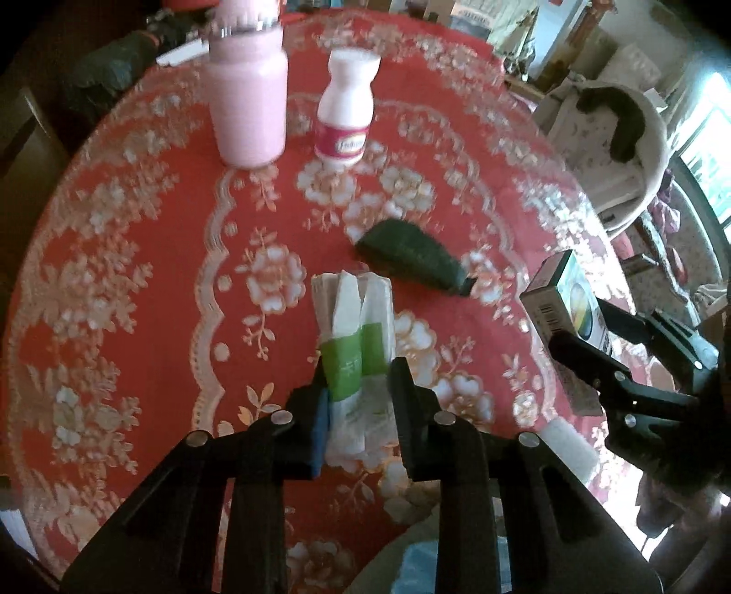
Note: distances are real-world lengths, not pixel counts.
Prompt: Calculate the distance from the point at 548,205 to the point at 594,353.
Response: 0.268 m

Prompt: Calculate the distance from the point at 182,233 to the point at 258,349.
Response: 0.118 m

Prompt: The point at 182,233 and the point at 548,205: which is further from the camera?
Response: the point at 548,205

